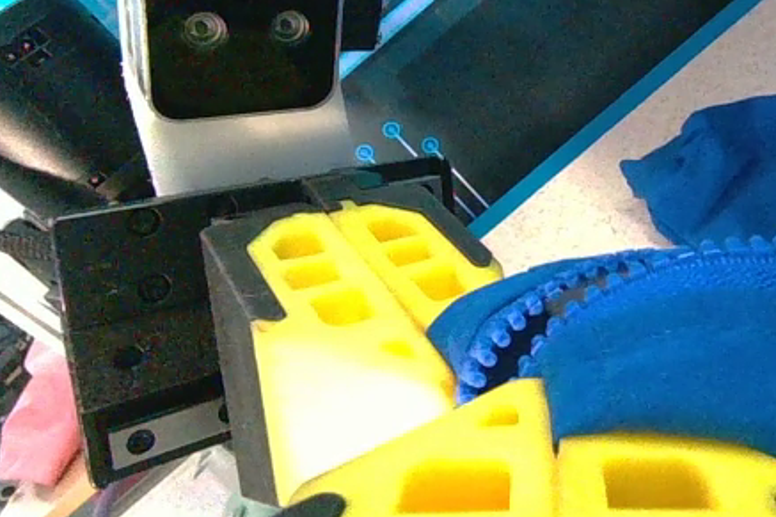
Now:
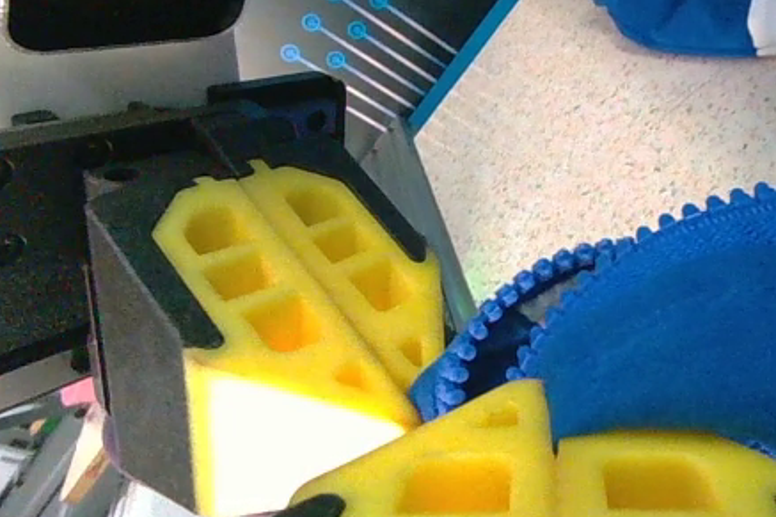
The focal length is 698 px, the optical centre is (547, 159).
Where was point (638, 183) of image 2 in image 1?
hidden
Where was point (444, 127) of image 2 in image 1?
hidden
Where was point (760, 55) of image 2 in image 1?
out of view
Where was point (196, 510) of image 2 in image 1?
out of view
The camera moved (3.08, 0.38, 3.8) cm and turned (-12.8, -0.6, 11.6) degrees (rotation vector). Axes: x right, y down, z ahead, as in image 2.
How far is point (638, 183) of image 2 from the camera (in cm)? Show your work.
Match in image 1: hidden, so can't triangulate
Depth by eye ≈ 38.4 cm
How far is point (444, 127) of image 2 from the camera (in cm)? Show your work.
Match in image 1: hidden, so can't triangulate
Depth by eye ≈ 62.1 cm
